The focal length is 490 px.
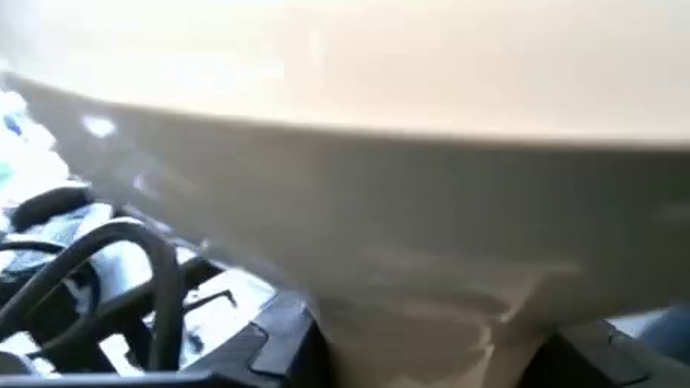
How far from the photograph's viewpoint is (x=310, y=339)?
7.4 cm

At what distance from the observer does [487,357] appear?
2.63 inches

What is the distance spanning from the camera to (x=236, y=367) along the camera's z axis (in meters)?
0.06

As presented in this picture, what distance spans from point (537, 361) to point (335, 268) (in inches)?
1.48

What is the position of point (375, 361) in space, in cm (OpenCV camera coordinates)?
(0.4, 2.4, 7.0)

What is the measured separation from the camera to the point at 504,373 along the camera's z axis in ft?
0.23

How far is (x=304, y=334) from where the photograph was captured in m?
0.07

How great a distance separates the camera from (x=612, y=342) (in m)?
0.07

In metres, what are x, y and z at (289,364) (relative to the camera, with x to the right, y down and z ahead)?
(-0.007, 0.023, 0.064)

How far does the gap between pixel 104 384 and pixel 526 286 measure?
0.04 metres

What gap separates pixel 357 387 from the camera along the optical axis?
76mm

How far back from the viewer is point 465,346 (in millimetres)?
65

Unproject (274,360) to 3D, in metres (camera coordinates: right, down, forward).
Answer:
(-0.009, 0.022, 0.065)

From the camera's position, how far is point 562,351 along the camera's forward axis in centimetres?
6.7
